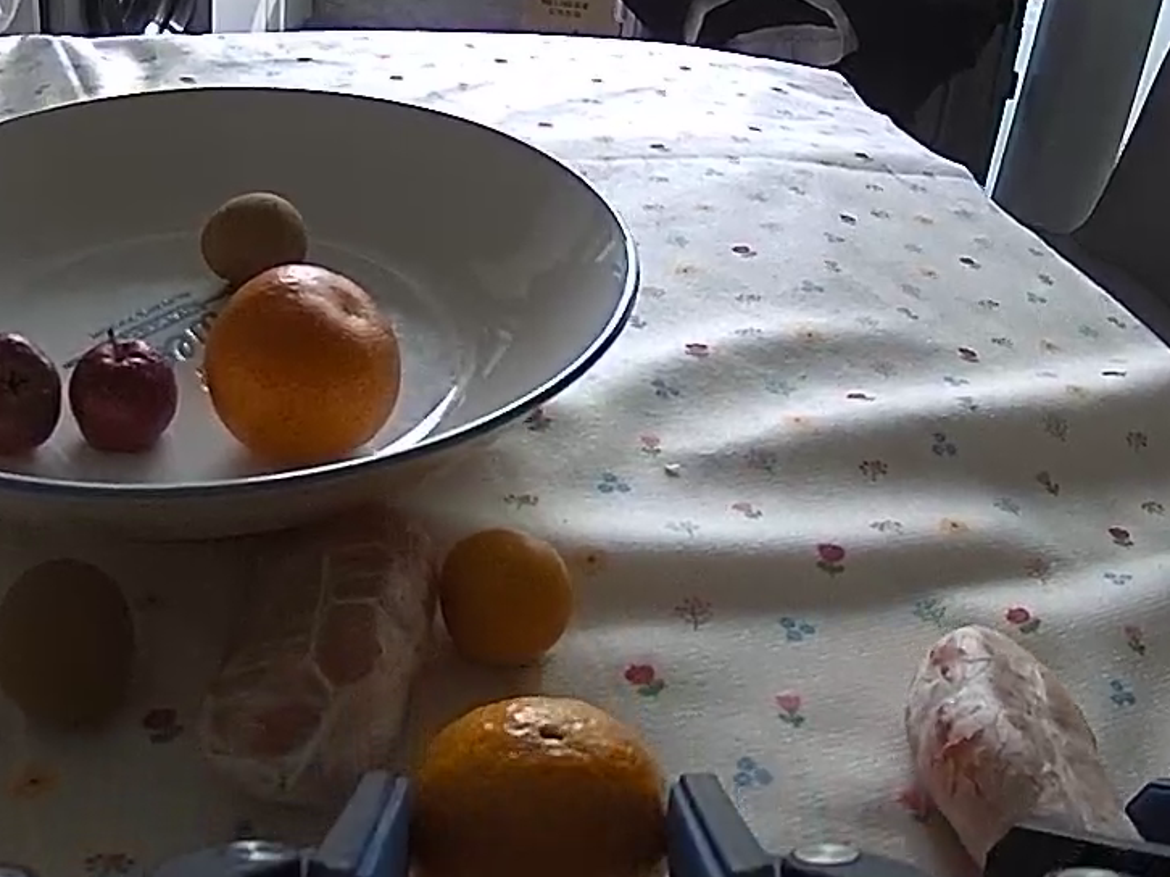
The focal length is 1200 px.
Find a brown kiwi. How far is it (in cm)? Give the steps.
Pixel: (257, 232)
Edges: (202, 253), (302, 217)
Apparent size = √((302 − 202)² + (253 − 217)²) = 106 px
True size ≈ 2.9 cm
Distance from the camera = focal length × true size ÷ apparent size = 1200 × 2.9 ÷ 106 = 32.8 cm
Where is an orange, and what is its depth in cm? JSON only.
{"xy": [539, 821], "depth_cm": 14.0}
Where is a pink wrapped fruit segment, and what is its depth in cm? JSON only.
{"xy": [1003, 740], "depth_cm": 19.2}
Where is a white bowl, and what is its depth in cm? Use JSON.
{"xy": [608, 278], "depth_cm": 27.7}
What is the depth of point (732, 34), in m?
1.196
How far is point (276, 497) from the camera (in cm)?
20.2
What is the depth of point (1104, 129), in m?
1.199
